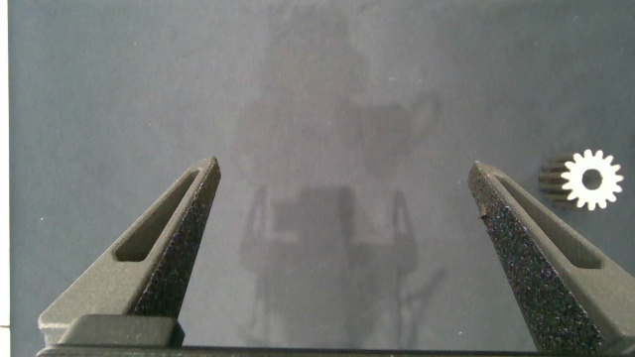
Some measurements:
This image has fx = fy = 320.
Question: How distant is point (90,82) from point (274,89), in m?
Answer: about 0.146 m

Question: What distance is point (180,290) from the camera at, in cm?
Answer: about 8.9 cm

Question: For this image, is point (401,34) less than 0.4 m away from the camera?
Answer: yes

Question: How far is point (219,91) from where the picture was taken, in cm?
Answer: about 25.3 cm

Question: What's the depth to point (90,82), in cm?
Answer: about 25.3 cm

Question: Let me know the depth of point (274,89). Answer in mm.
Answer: about 253 mm

